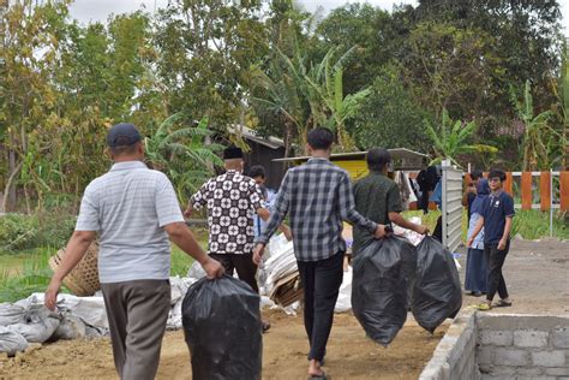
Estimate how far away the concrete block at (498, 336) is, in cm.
771.1
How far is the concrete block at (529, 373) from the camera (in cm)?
773.8
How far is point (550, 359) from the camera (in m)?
7.727
